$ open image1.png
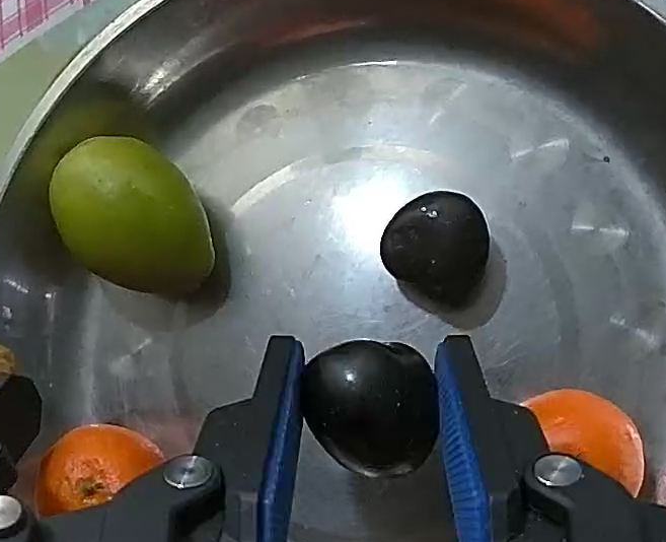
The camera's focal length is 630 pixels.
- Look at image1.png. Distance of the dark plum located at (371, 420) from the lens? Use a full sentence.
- The estimated depth of the dark plum located at (371, 420) from the camera is 110 mm.
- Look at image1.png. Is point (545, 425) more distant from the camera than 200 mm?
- no
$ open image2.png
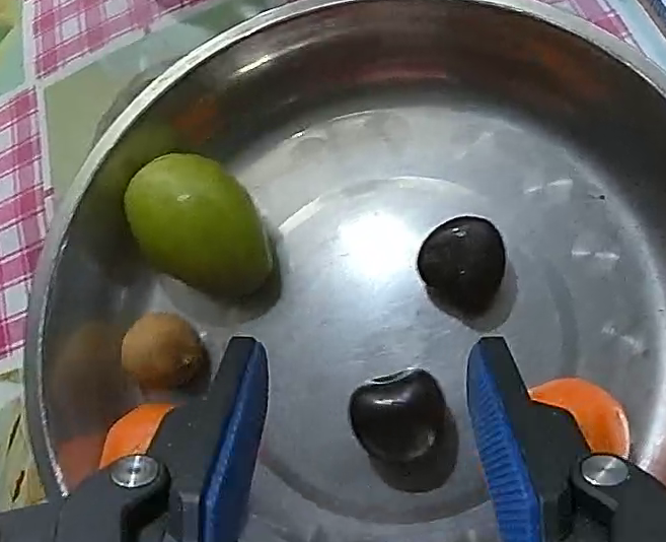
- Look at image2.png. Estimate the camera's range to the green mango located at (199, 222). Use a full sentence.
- The scene depth at the green mango located at (199, 222) is 189 mm.
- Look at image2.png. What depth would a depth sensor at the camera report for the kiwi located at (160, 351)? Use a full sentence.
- Along the camera's viewing axis, the kiwi located at (160, 351) is 196 mm out.
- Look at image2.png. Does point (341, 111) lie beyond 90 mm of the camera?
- yes
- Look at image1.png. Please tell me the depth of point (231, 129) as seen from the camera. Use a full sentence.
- The camera is separated from point (231, 129) by 189 mm.
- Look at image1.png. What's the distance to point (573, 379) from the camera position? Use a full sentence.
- Relative to the camera, point (573, 379) sits at a depth of 152 mm.
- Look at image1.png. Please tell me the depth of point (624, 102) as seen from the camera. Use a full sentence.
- The distance from the camera to point (624, 102) is 150 mm.
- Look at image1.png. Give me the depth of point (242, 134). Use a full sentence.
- Point (242, 134) lies at roughly 189 mm from the camera.
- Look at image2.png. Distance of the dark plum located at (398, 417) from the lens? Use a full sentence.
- The distance between the lens and the dark plum located at (398, 417) is 169 mm.
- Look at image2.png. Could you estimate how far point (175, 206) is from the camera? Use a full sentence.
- Looking through the camera, point (175, 206) is about 189 mm away.
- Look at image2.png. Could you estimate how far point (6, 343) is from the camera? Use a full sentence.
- The picture puts point (6, 343) at a depth of 227 mm.
